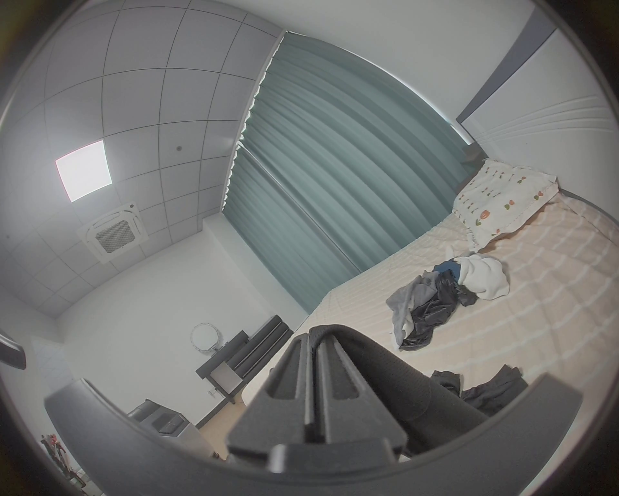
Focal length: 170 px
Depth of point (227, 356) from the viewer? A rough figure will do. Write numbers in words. Two hundred seventeen centimetres.
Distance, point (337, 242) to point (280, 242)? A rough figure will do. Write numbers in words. One hundred two centimetres.
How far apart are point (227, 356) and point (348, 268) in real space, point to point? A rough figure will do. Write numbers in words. Two hundred twenty-seven centimetres.
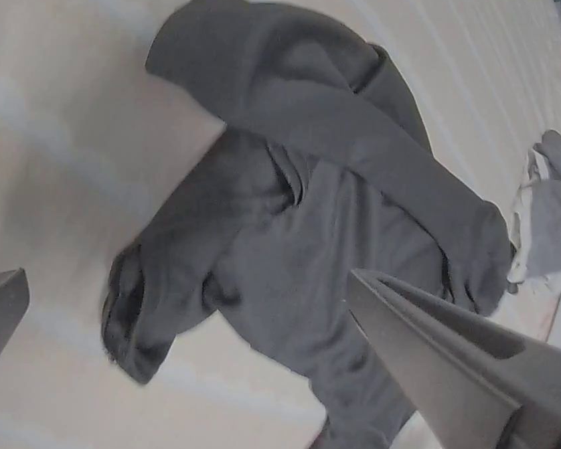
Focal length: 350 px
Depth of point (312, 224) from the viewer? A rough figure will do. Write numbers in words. Twenty-three centimetres.
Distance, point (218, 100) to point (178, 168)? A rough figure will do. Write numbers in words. Four centimetres.
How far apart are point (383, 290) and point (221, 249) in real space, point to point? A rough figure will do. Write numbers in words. Eleven centimetres.
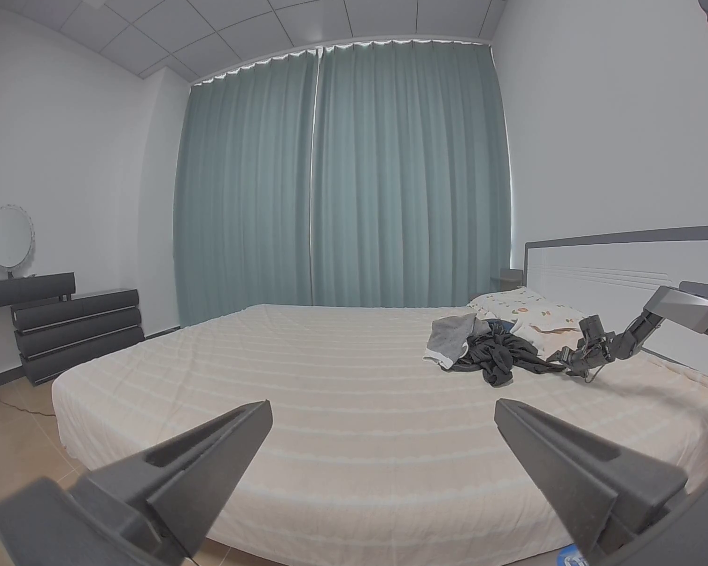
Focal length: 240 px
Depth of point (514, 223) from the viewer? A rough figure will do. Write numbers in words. One hundred seventy centimetres.
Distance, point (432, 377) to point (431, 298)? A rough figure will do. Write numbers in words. One hundred thirty-nine centimetres.
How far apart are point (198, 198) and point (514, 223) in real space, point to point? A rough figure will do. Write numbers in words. Three hundred centimetres.
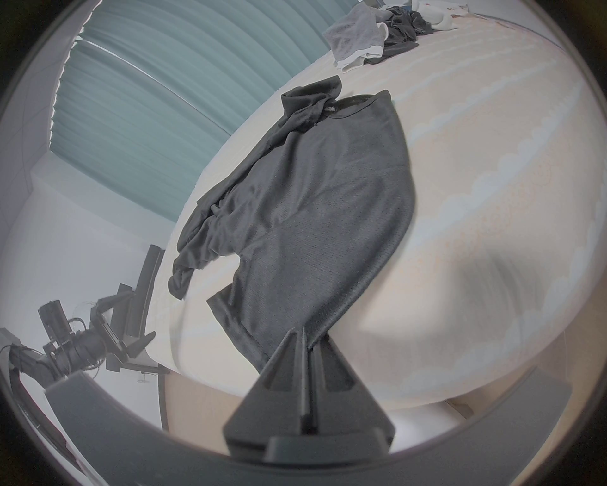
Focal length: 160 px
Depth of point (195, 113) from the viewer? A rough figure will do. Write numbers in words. One hundred ten centimetres.
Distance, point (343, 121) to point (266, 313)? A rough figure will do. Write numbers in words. Twenty-three centimetres.
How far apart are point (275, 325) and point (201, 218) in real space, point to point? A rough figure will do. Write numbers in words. Thirty-four centimetres.
